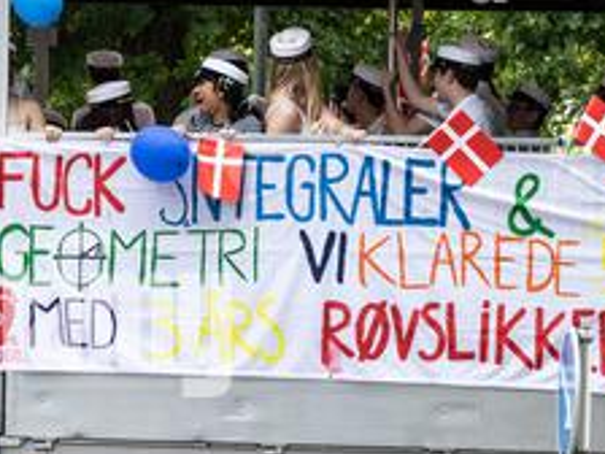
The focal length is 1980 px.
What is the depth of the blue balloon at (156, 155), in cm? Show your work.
Endpoints: (129, 155), (191, 155)
Physical size ≈ 26.9 cm
Size in pixels = 191 - 129 = 62 px
Distance = focal length * physical size / size in pixels = 1980 * 26.9 / 62 = 859.1 cm
